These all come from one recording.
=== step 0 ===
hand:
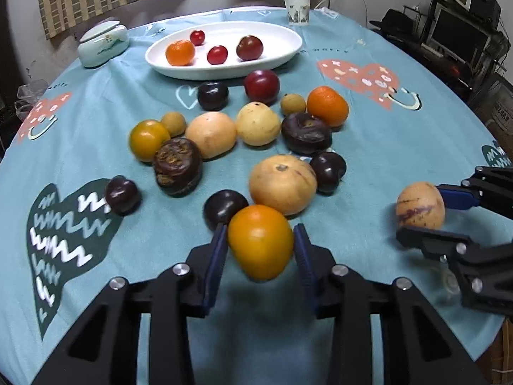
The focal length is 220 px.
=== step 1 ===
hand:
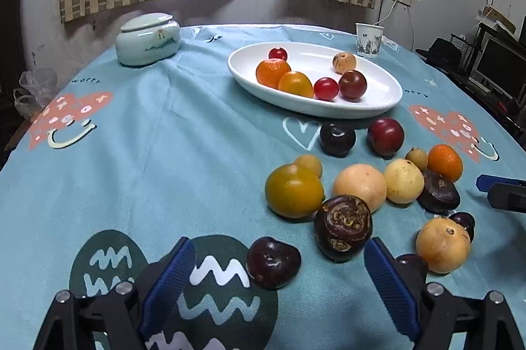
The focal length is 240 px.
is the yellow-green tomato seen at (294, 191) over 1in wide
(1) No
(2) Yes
(2)
